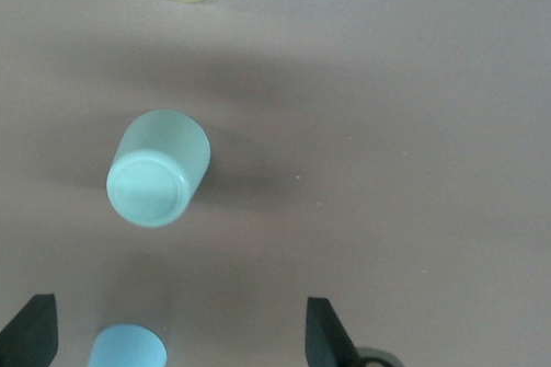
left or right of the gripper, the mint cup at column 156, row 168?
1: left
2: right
1: left
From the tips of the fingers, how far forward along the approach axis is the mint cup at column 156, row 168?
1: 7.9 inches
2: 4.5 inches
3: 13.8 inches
2: 4.5 inches
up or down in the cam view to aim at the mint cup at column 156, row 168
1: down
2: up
2: up
